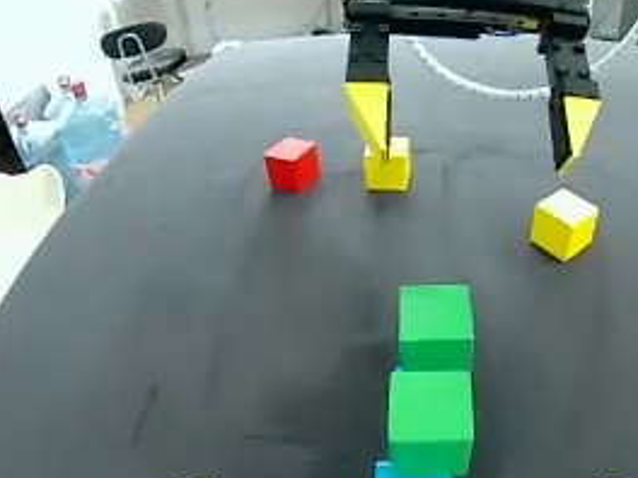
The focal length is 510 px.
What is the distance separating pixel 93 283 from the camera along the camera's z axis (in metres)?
0.357

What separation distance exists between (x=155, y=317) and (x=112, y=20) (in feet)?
9.636

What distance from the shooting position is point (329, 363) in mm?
268

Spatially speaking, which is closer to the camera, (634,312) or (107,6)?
(634,312)

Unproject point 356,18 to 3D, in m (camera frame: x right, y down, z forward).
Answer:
(0.016, -0.120, 0.258)

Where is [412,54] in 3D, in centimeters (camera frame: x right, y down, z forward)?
(11.3, -24.4, 62.8)

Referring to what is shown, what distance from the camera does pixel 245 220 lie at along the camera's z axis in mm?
383

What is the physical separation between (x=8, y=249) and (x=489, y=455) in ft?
4.339

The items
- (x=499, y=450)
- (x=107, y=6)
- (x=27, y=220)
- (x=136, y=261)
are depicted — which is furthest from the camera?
(x=107, y=6)

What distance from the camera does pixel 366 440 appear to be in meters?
0.228

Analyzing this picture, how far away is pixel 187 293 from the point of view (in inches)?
12.99

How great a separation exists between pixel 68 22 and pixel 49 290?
263.7 cm

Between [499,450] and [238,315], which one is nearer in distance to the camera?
[499,450]

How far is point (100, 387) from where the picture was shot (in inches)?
11.01

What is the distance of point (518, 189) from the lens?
14.43 inches

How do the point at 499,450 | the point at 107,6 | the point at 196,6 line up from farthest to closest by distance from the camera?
the point at 196,6 > the point at 107,6 > the point at 499,450

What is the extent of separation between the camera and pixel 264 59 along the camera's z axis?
0.694 meters

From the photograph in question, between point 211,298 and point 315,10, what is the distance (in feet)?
9.911

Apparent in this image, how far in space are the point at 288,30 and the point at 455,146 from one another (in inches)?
116.91

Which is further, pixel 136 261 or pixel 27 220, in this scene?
pixel 27 220

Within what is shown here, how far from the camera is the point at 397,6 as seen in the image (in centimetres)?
26.2

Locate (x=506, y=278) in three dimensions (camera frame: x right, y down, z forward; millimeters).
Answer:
(114, 23, 296)

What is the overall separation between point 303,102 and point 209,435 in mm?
391
